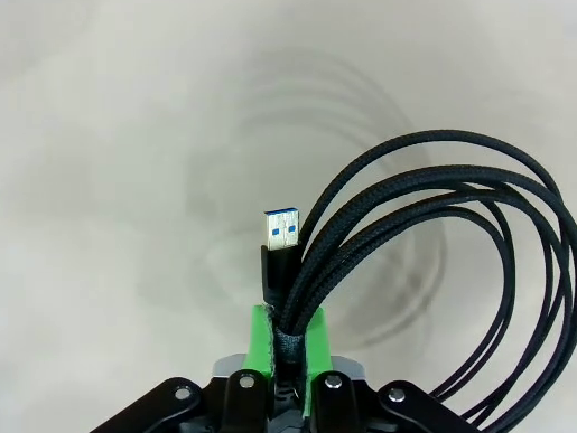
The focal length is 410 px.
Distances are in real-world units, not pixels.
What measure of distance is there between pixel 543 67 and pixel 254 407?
0.819 feet

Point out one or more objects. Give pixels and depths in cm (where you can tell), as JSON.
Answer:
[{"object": "coiled cable", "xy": [445, 235]}, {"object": "table", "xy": [87, 156], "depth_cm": 19.5}]

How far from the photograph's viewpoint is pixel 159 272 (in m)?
0.213

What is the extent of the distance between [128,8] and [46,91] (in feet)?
0.207

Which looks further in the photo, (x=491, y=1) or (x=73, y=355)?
(x=73, y=355)

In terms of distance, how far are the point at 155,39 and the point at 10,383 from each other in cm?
24.6

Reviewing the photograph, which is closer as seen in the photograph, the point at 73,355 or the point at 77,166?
the point at 77,166

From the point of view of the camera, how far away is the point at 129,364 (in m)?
0.223

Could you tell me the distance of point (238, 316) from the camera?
0.728ft

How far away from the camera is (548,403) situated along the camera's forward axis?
0.269 m

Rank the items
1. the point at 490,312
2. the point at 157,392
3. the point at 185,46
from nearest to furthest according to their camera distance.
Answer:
the point at 157,392 < the point at 185,46 < the point at 490,312

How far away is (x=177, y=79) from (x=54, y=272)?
0.426 feet

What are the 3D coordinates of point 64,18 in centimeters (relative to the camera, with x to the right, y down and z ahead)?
(-12.1, -10.7, 17.8)

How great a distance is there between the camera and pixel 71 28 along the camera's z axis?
17.9 cm

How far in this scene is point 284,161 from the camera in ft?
0.677

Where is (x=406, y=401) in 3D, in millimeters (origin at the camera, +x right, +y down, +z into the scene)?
(29, 45, 89)

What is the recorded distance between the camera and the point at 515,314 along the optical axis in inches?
9.56

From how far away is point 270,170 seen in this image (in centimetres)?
20.7
